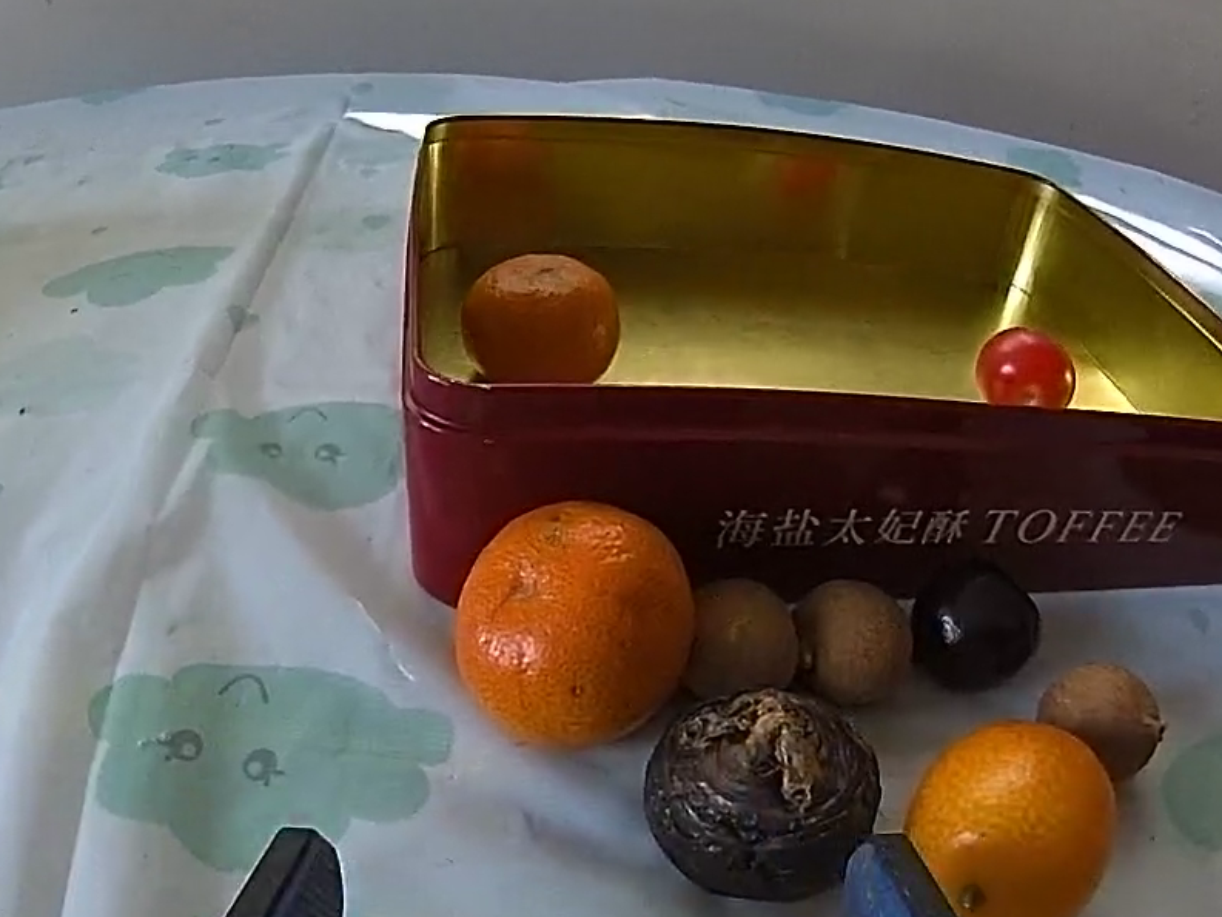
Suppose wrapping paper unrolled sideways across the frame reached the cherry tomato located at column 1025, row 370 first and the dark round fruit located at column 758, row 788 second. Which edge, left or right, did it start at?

Right.

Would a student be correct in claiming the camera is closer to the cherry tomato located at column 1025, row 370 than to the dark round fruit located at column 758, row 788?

No.

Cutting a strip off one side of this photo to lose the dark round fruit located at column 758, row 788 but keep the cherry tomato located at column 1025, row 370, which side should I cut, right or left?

Left.

